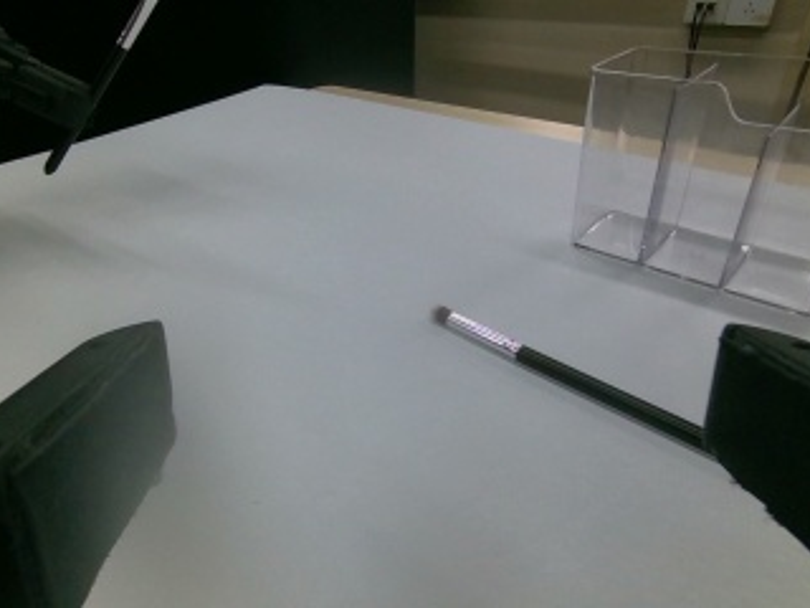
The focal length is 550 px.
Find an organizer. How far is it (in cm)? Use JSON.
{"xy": [742, 145], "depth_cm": 24.1}
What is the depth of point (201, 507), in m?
0.198
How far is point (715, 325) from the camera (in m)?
0.259
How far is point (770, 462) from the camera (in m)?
0.076
